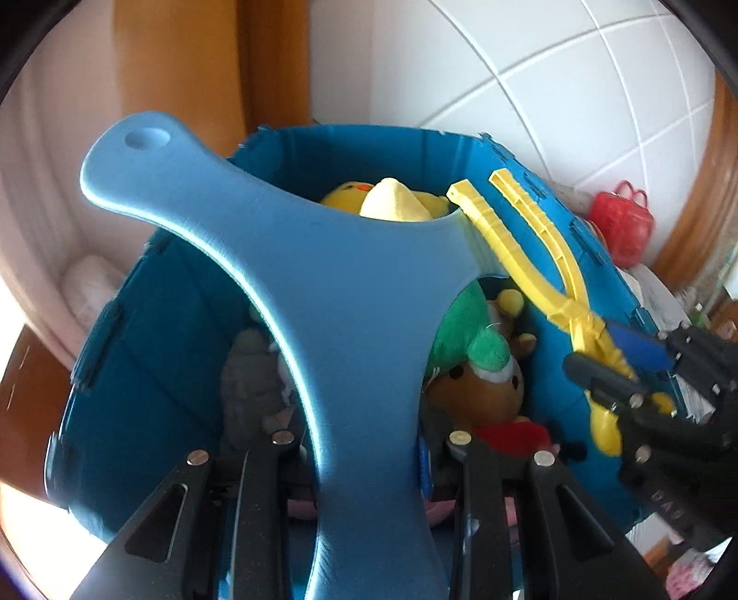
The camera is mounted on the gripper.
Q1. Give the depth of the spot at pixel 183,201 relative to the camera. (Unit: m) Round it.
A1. Around 0.07 meters.

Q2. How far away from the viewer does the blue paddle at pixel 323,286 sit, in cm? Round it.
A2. Around 8 centimeters.

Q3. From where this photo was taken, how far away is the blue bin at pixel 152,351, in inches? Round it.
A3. Around 6 inches.

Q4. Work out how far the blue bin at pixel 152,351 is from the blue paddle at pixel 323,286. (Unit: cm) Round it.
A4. Around 17 centimeters.

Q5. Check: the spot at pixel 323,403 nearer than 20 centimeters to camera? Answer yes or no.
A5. Yes.

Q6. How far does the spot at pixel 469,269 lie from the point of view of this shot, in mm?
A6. Around 122 millimeters.

